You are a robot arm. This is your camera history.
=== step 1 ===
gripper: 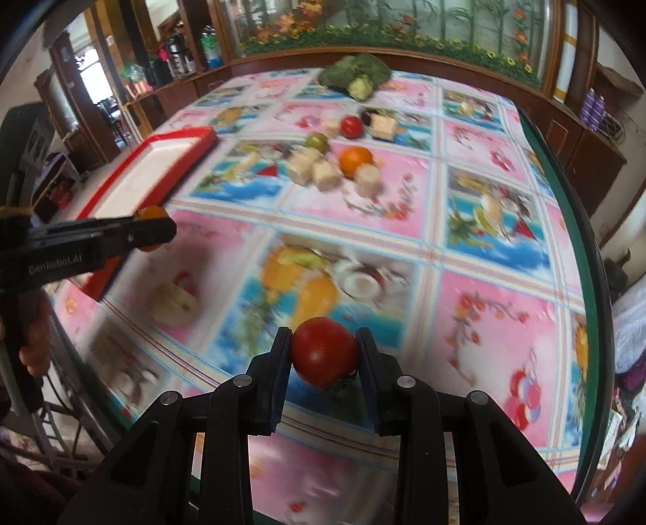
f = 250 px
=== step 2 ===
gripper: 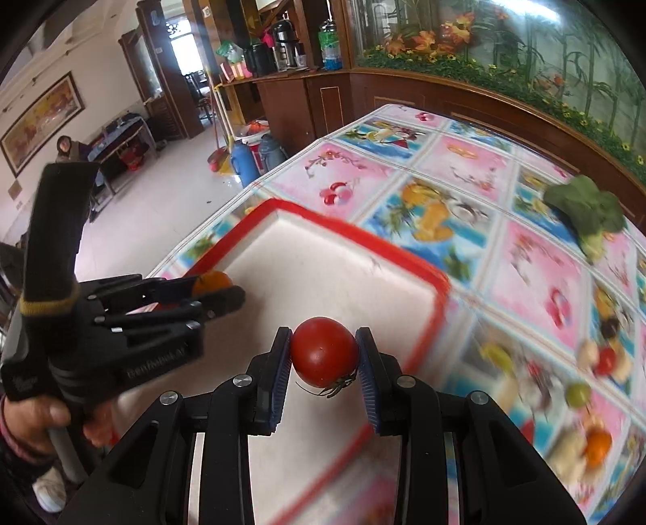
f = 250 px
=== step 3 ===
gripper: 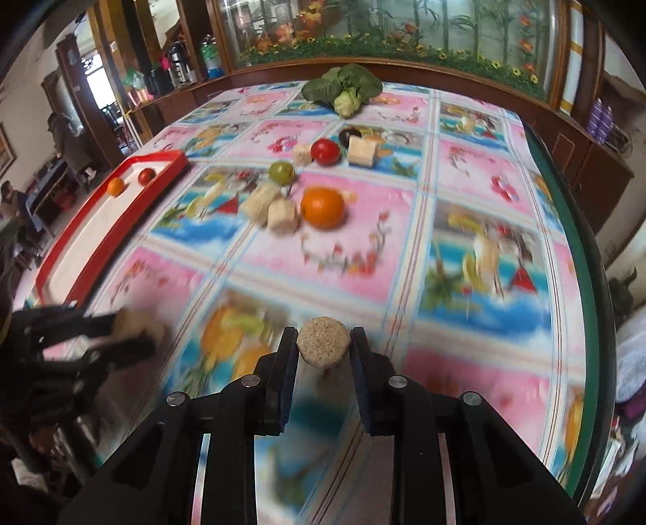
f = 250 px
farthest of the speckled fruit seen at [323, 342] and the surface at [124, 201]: the surface at [124, 201]
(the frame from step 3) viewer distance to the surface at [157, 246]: 0.223 m
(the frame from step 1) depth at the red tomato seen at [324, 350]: 0.097 m
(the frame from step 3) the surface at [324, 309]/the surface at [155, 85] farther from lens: the surface at [155, 85]
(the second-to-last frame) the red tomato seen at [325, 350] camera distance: 0.098 m
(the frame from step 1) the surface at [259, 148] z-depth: 0.298 m
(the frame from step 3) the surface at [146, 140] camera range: 1.595 m
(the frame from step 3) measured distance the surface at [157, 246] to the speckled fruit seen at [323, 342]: 0.220 m
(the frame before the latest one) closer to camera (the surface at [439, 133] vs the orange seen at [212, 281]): the orange seen at [212, 281]
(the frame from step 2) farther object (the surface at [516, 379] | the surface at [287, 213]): the surface at [287, 213]
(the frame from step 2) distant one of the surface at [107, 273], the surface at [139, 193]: the surface at [139, 193]
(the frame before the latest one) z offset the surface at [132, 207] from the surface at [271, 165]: 0.528 m
